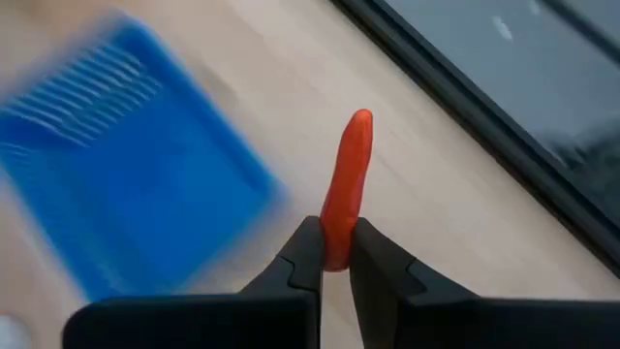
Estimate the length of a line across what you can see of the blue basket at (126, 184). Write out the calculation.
Real size ≈ 15.6 cm
Opposite edges: (58, 59), (201, 266)
Apparent size = √((201 - 58)² + (266 - 59)²) = 252 px
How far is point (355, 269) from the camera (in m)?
0.092
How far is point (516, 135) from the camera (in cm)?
21.2
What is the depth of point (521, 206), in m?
0.219
